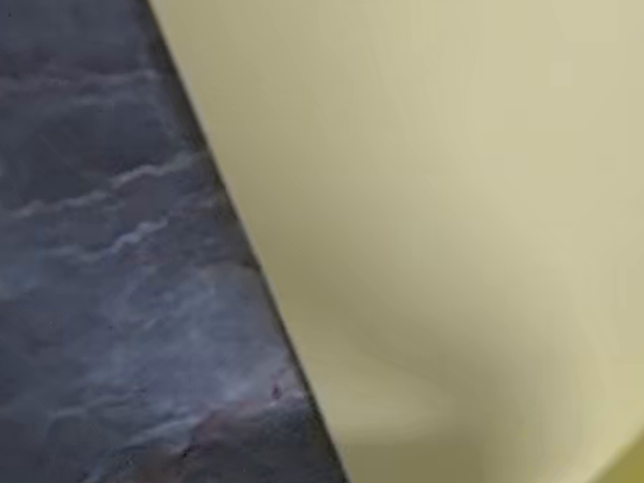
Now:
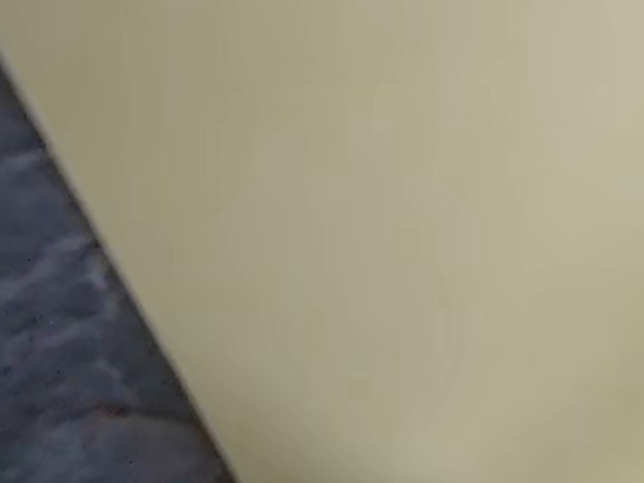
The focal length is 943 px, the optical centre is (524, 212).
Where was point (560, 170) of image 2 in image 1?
[566, 130]
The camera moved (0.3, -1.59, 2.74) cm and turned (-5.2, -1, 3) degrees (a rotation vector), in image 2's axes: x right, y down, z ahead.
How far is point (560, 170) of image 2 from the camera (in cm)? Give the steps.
In image 1: (566, 130)
Lens distortion: small
With the camera's turn undone = (566, 130) rotated by (5.2, 1, -3) degrees = (576, 40)
Parallax in y = 40 − 170 = -130 px
Pixels from centre = 40 − 212 = -172 px
Depth = (focal length × move down − pixels from centre × move ahead) / parallax = (943 × (-1.59) − (-172) × 2.74) / (-130) = (-1499.37 − (-471.28)) / (-130) = -1028.09 / (-130) = 7.9 cm
